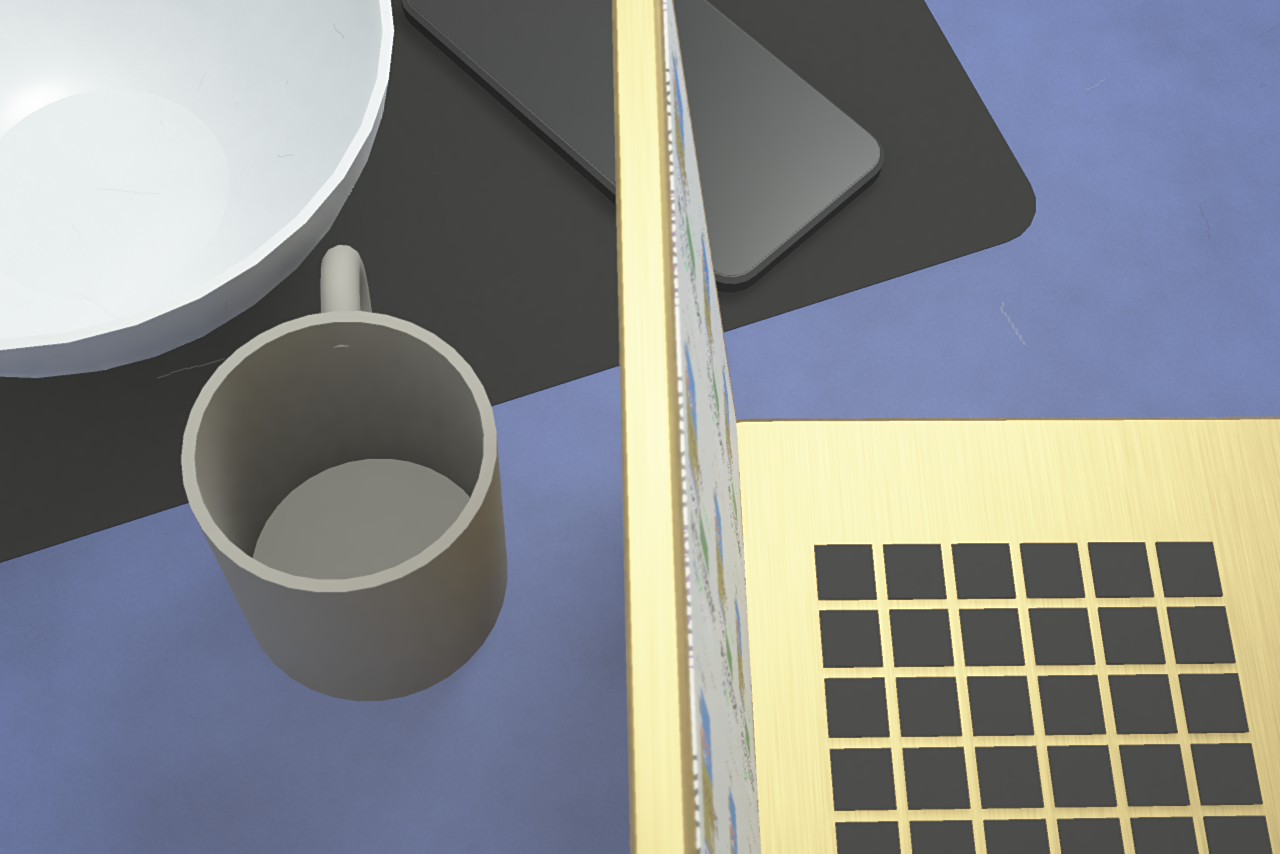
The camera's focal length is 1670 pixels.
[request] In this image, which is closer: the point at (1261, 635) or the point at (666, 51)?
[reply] the point at (666, 51)
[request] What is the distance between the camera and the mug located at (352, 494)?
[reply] 0.469m
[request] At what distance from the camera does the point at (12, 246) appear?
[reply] 0.501m
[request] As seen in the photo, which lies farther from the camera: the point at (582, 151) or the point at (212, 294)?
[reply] the point at (582, 151)
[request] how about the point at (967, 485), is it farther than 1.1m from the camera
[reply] no
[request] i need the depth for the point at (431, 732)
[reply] 0.444m
